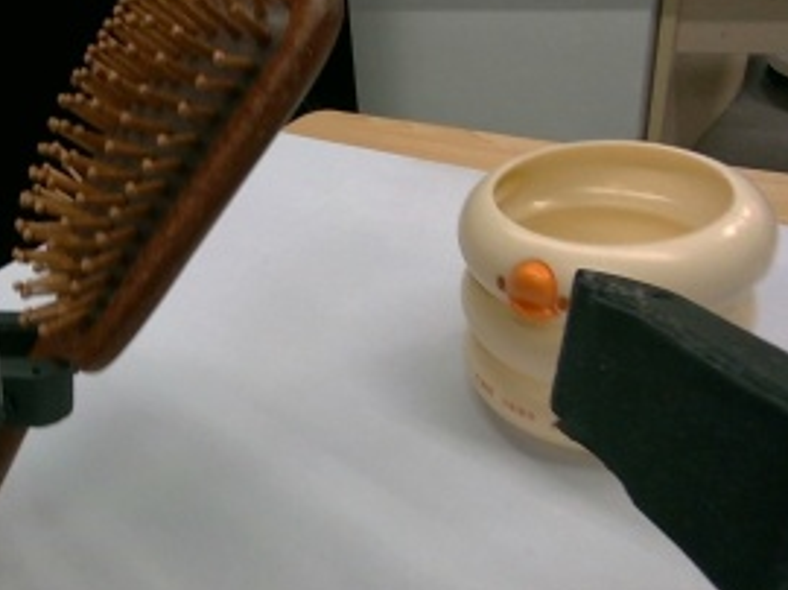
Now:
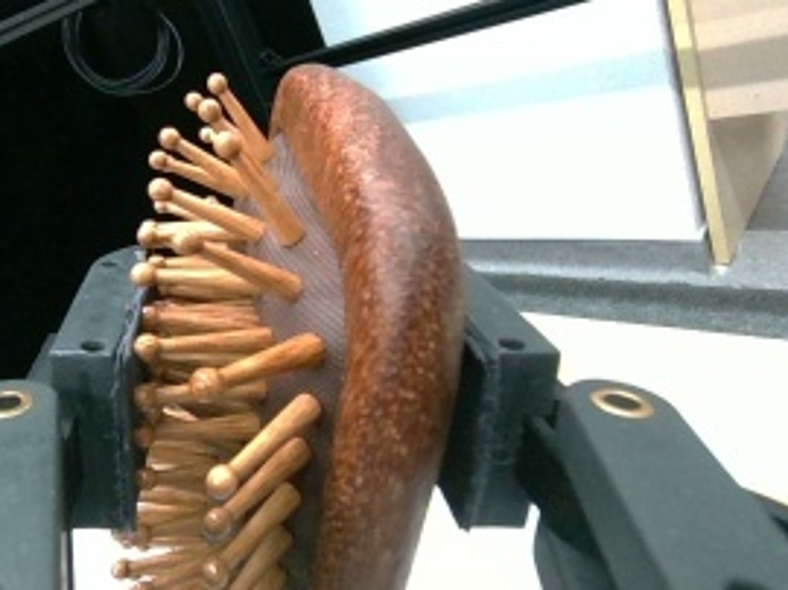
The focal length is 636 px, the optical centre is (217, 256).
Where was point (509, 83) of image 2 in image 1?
out of view
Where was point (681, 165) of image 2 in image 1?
[639, 92]
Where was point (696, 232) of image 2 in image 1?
hidden
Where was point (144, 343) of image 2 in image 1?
moved
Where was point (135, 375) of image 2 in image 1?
on the gripper
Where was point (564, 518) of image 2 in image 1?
on the gripper
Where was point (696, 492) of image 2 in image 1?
on the gripper
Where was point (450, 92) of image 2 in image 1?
out of view
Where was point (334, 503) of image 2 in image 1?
on the gripper
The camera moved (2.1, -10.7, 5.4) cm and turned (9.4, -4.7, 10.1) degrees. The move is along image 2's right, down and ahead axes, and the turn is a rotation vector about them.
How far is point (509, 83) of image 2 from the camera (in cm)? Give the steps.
Match in image 1: out of view, so can't triangulate
Depth: about 133.4 cm
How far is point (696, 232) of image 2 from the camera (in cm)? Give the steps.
Match in image 1: hidden, so can't triangulate
Depth: about 127.9 cm
